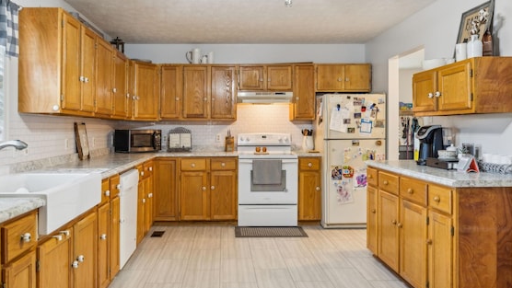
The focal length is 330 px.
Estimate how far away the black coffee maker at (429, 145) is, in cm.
293.8
